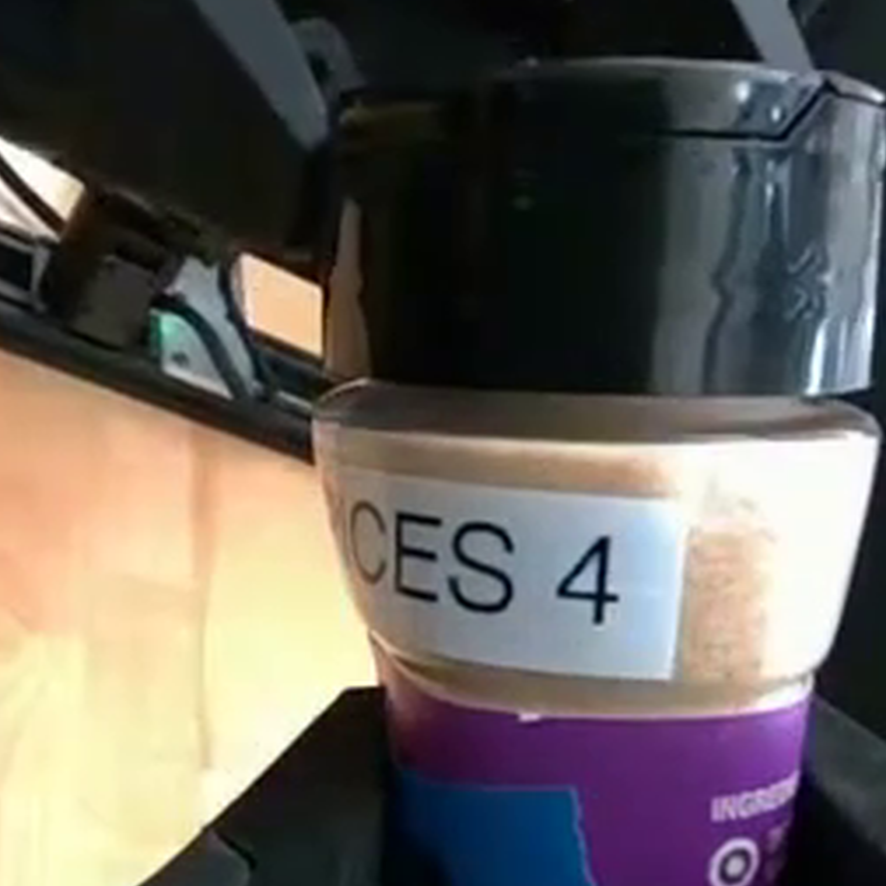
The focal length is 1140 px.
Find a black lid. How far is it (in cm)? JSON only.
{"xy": [611, 232], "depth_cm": 7.4}
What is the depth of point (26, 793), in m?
0.38
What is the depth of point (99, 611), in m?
0.45
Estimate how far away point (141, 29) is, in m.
0.11
